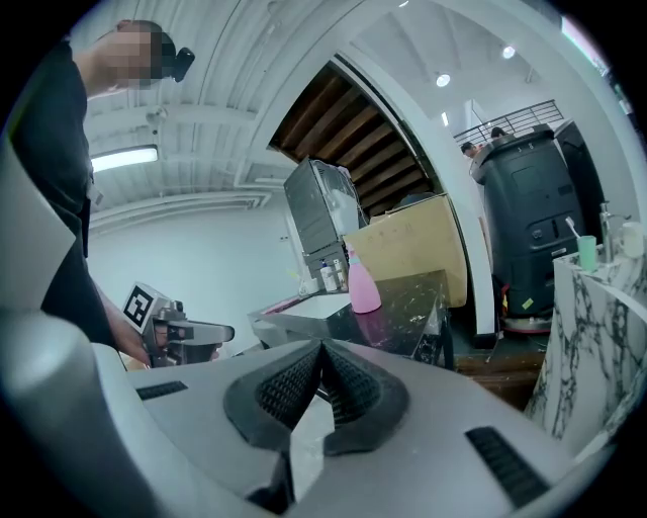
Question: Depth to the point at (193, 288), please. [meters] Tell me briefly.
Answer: The point at (193, 288) appears at a camera distance of 1.83 metres.

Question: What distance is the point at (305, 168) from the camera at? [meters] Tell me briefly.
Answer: In camera coordinates, the point at (305, 168) has a depth of 1.24 metres.

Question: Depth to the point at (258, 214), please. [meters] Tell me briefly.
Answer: The z-distance from the camera to the point at (258, 214) is 2.71 metres.

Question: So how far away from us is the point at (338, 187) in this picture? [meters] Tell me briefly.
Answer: From where the picture was taken, the point at (338, 187) is about 1.34 metres away.

